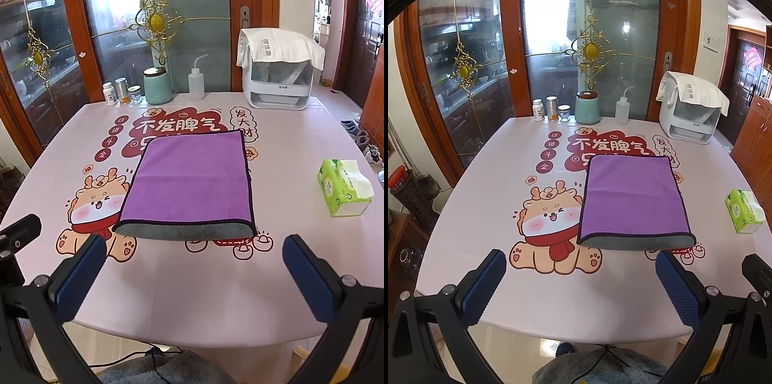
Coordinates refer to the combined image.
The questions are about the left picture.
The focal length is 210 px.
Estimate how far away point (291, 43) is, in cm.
54.4
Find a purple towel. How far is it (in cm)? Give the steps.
Location: (190, 182)
Edges: (126, 193), (251, 183)
Apparent span = sqrt((251 - 126)^2 + (193 - 183)^2) = 125 px
Real span ≈ 30.3 cm
Distance = focal length * real span / apparent span = 210 * 30.3 / 125 = 50.9 cm
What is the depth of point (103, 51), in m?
0.763
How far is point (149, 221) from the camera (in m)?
0.413
